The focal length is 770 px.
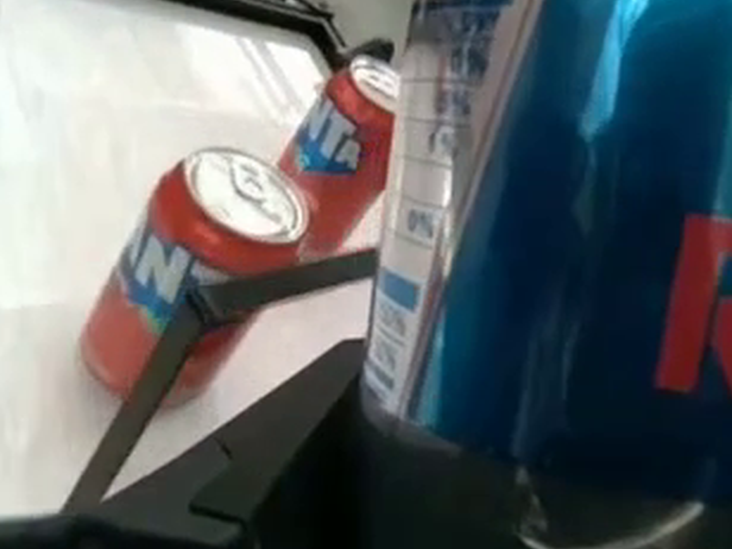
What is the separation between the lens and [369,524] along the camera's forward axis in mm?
83

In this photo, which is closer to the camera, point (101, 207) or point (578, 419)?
point (578, 419)

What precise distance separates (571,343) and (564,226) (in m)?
0.011

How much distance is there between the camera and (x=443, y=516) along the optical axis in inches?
3.01

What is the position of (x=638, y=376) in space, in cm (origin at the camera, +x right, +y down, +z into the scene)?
(2.6, 1.0, 7.0)

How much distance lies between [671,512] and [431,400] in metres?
0.025

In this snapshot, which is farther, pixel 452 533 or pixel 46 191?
pixel 46 191

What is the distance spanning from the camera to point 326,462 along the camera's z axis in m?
0.081

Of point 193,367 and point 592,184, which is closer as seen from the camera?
point 592,184

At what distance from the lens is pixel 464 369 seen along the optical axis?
0.076 meters

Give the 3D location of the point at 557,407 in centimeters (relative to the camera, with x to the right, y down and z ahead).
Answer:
(1.8, 1.3, 7.2)

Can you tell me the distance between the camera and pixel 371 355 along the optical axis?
0.087 metres

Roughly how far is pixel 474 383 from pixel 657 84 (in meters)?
0.033

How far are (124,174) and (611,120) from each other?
0.455 metres

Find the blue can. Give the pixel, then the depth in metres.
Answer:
(683, 139), 0.067 metres

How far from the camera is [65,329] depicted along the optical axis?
400mm

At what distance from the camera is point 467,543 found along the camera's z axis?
0.244 ft

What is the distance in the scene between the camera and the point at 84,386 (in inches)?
15.18
